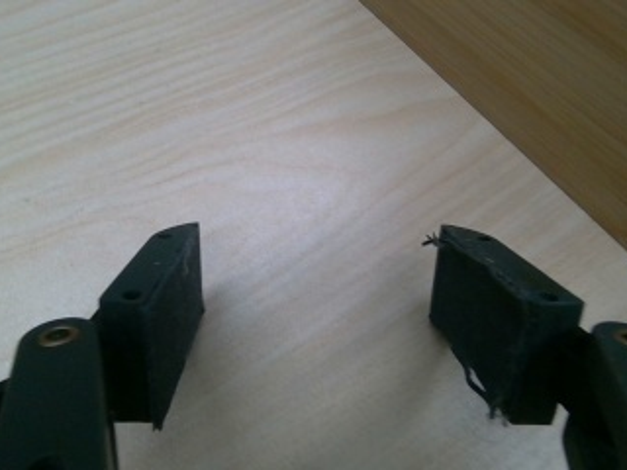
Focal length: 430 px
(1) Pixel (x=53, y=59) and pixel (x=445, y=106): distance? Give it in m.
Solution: 0.139 meters
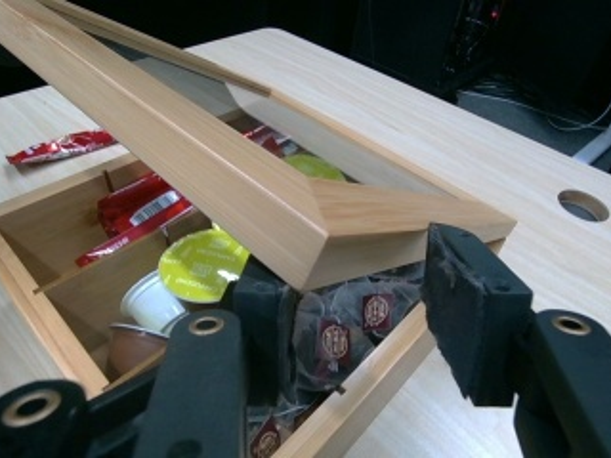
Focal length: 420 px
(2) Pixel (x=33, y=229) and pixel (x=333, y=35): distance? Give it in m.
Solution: 1.660 meters
